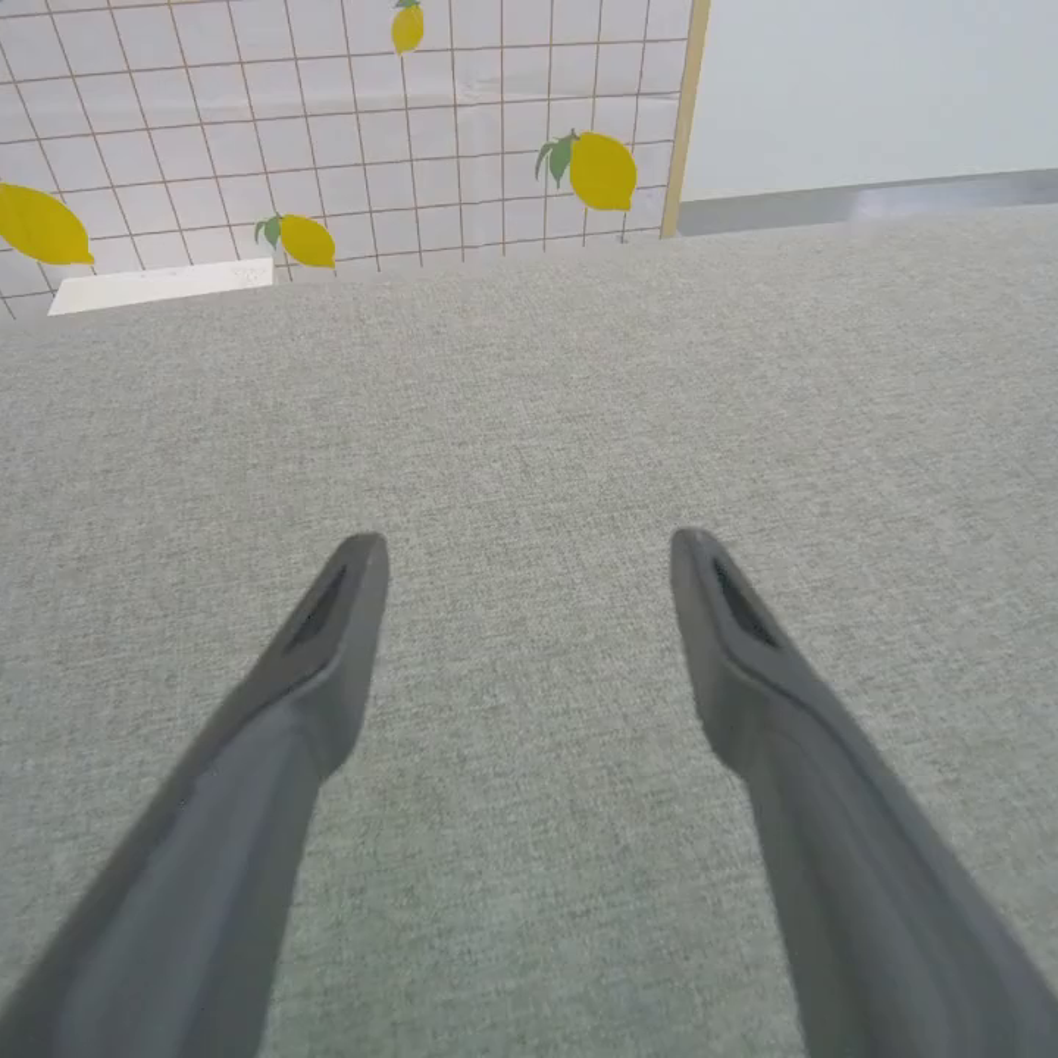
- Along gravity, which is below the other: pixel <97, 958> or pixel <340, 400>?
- Pixel <340, 400>
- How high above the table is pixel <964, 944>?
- Approximately 8.2 centimeters
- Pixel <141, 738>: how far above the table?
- Approximately 0.0 centimeters
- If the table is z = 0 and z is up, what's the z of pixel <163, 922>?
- Approximately 8.2 centimeters
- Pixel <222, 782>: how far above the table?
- Approximately 7.8 centimeters
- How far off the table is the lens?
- Approximately 14.4 centimeters
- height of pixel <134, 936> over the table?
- Approximately 8.3 centimeters
